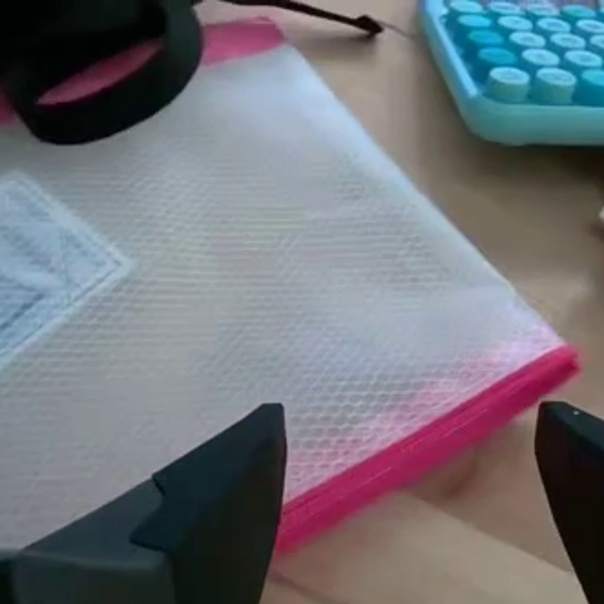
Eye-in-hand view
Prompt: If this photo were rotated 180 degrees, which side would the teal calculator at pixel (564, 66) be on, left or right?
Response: left

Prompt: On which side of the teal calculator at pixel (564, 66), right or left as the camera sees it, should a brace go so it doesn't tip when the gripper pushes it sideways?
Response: right

